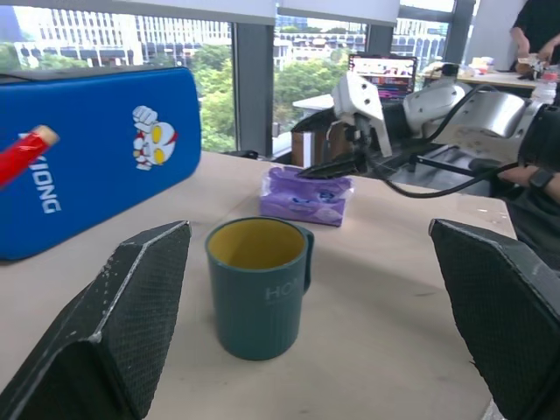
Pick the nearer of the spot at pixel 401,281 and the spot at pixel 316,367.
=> spot at pixel 316,367
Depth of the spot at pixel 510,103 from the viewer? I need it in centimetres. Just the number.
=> 31.1
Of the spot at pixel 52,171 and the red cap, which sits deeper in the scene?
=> No red cap in this image.
